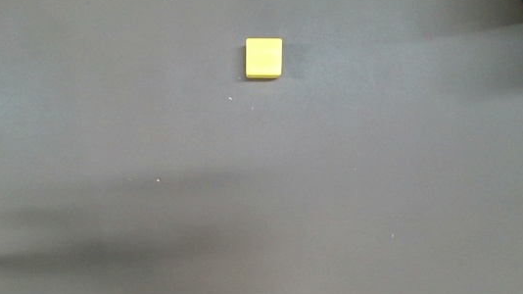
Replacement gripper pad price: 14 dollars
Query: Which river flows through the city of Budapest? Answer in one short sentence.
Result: The Danube flows through Budapest.
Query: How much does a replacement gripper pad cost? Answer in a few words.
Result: 14 dollars.
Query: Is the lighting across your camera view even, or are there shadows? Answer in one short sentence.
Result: The lighting is uneven, with soft dark shadows at the lower left and upper right.
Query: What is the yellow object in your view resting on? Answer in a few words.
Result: A plain grey surface.
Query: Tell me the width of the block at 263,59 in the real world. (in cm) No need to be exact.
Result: ~5 cm
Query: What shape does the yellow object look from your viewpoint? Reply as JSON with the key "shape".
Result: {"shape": "square"}
